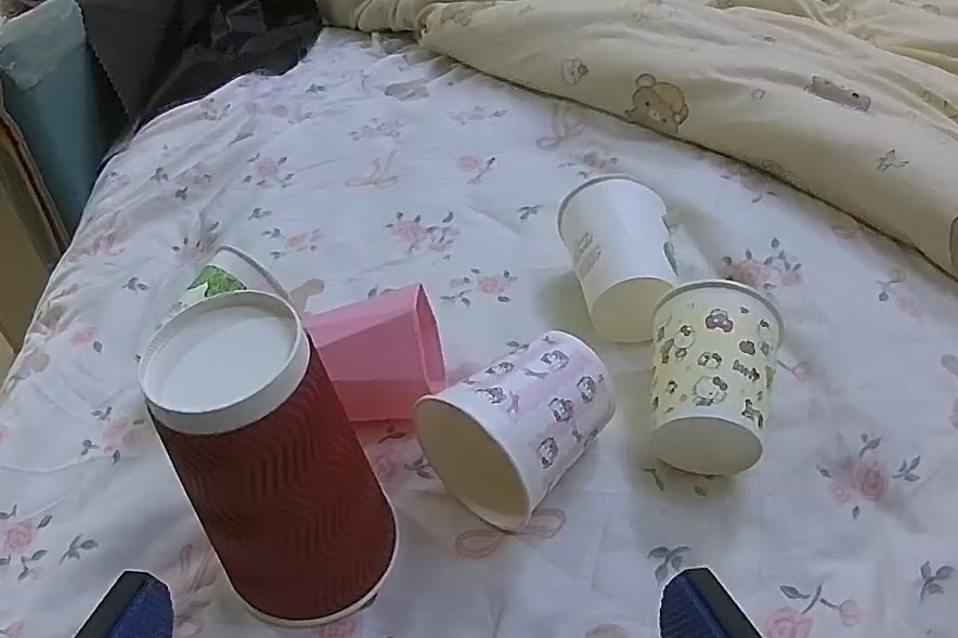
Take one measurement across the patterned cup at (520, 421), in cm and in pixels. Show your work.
Physical size: about 5.7 cm
Endpoints: (491, 365), (554, 486)
Apparent size = sqrt((554 - 491)^2 + (486 - 365)^2) = 136 px
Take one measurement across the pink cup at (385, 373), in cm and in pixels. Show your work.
Physical size: about 6.7 cm
Endpoints: (363, 299), (402, 429)
Apparent size = sqrt((402 - 363)^2 + (429 - 299)^2) = 136 px
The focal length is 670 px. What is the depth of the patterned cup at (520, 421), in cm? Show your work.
Distance = focal length * physical size / apparent size = 670 * 5.7 / 136 = 28.1 cm
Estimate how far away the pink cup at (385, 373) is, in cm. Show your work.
Distance = focal length * physical size / apparent size = 670 * 6.7 / 136 = 33.0 cm
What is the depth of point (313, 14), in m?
0.986
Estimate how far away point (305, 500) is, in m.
0.233
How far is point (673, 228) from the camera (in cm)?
42.3
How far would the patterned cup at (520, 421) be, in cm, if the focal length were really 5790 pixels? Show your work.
Distance = focal length * physical size / apparent size = 5790 * 5.7 / 136 = 242.7 cm
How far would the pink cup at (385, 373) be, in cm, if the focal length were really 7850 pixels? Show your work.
Distance = focal length * physical size / apparent size = 7850 * 6.7 / 136 = 386.7 cm
